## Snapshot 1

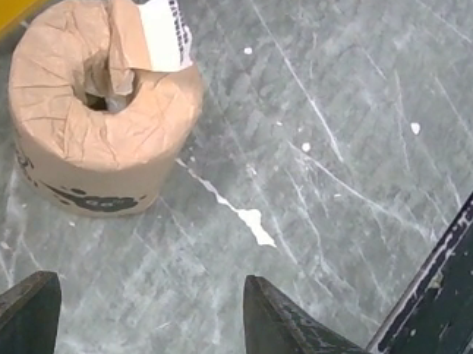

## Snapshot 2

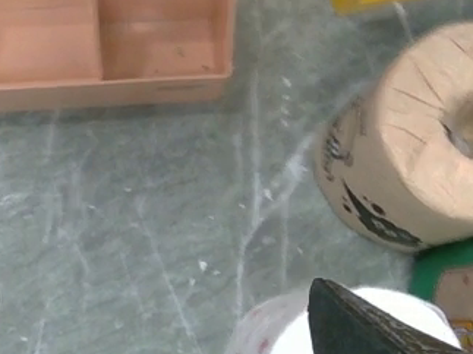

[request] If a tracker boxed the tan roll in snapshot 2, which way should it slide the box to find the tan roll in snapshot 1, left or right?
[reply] left
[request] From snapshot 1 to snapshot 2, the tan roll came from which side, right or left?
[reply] left
